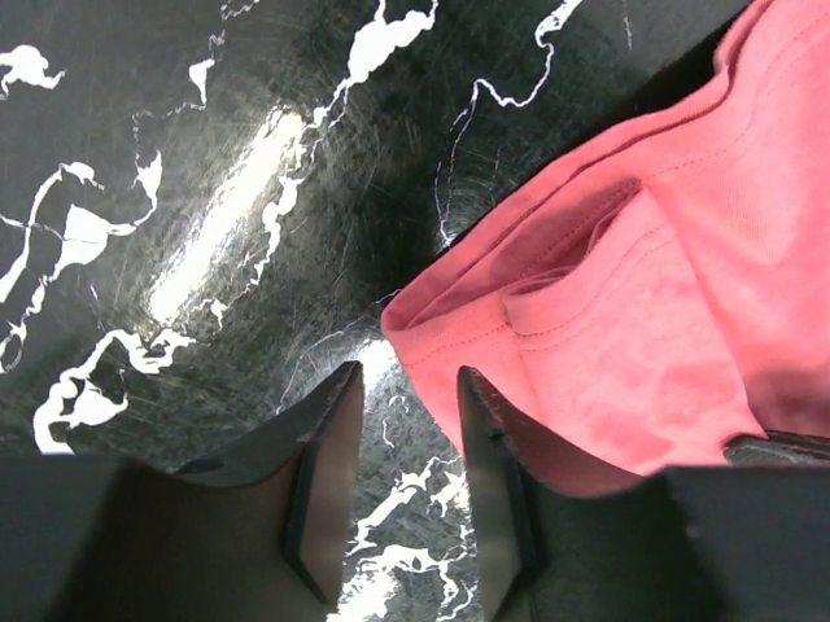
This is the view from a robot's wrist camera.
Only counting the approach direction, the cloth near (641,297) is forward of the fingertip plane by 3 centimeters.
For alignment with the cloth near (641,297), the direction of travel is right.
